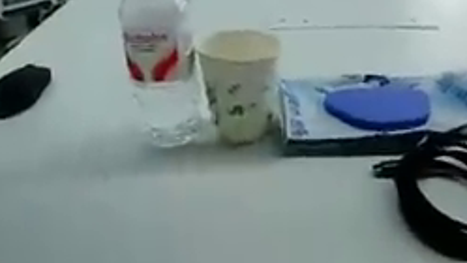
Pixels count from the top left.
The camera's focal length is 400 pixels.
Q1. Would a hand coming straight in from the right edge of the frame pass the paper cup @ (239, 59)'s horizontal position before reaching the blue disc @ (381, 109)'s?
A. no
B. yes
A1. A

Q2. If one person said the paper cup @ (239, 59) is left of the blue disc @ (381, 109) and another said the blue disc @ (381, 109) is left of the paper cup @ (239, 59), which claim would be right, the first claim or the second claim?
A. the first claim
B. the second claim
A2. A

